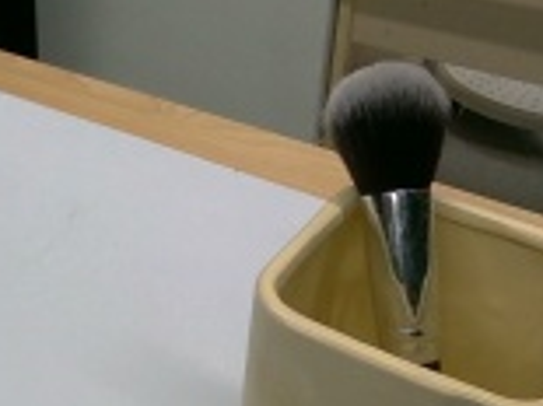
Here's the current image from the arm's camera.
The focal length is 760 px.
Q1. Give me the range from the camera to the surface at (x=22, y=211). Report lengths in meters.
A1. 0.410

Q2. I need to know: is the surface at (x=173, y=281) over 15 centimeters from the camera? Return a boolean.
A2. true

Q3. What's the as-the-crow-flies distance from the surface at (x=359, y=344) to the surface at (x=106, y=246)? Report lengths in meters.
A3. 0.237

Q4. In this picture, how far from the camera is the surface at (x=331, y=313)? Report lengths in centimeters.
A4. 25.6

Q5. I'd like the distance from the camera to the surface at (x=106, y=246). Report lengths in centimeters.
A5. 38.9

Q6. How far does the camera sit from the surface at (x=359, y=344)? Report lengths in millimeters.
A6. 177

